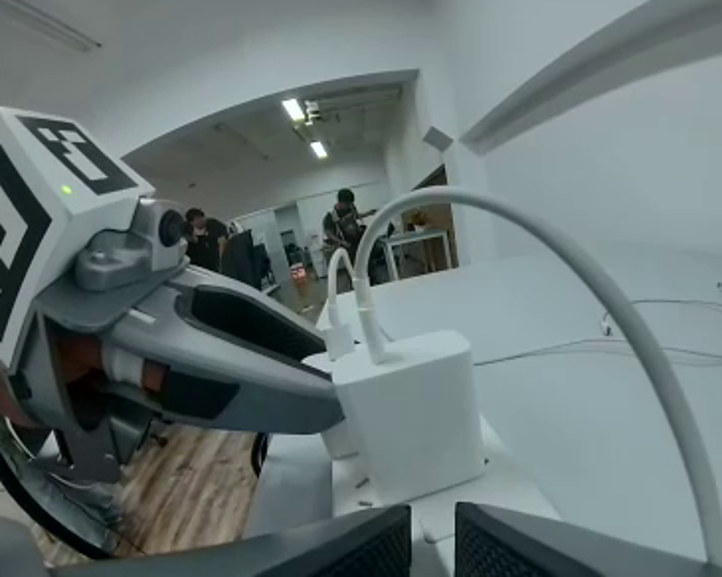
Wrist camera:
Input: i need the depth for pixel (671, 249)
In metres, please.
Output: 0.532 metres
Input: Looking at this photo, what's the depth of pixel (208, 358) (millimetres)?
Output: 105 millimetres
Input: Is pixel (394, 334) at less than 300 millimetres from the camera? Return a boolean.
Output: False
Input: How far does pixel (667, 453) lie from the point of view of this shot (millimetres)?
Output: 93 millimetres
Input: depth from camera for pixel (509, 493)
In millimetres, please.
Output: 103 millimetres
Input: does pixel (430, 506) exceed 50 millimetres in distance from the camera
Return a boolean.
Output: True
